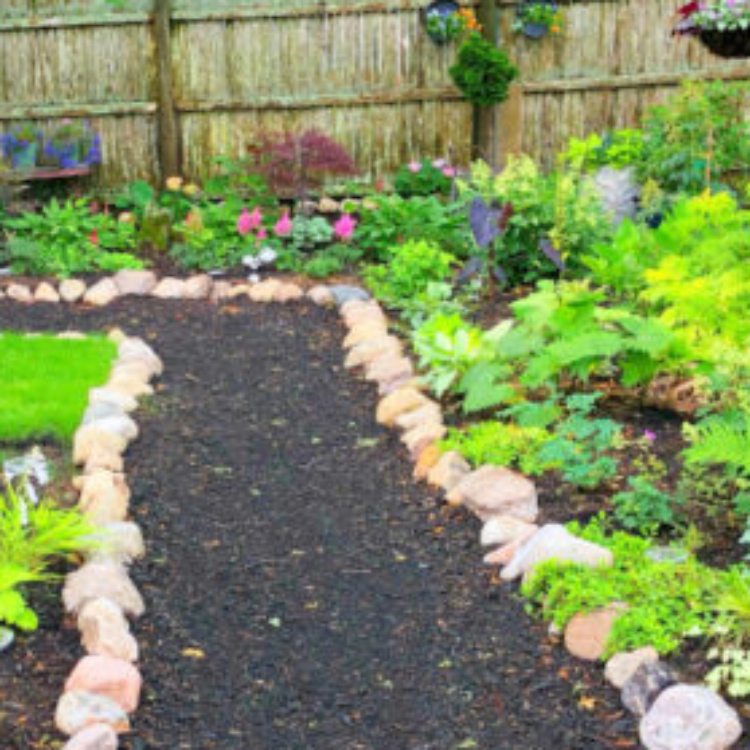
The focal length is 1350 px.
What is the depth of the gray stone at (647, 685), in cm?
362.7
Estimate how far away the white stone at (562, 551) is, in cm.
433.2
